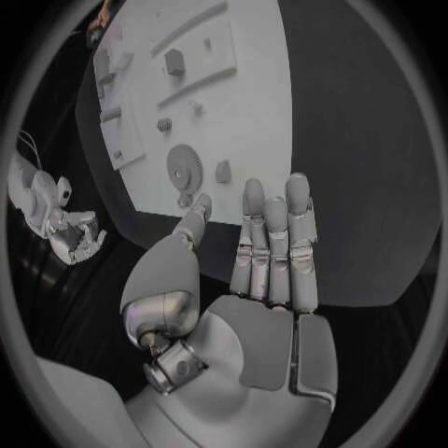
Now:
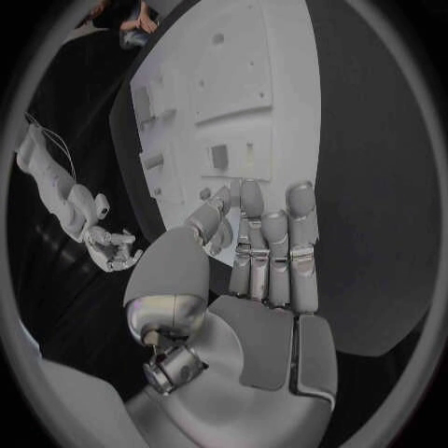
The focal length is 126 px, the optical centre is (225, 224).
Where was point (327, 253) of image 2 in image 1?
[319, 157]
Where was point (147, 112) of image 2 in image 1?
[106, 69]
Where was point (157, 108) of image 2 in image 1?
[115, 61]
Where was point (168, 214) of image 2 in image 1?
[132, 181]
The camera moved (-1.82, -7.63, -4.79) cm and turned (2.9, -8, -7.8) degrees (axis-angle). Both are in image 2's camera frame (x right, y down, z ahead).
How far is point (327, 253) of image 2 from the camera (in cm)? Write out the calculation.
Same point in image 1: (319, 157)
Lens distortion: too large to triangulate
Estimated depth ≈ 15.2 cm
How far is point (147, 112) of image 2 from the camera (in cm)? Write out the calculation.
Same point in image 1: (106, 69)
Lens distortion: too large to triangulate
Estimated depth ≈ 18.6 cm
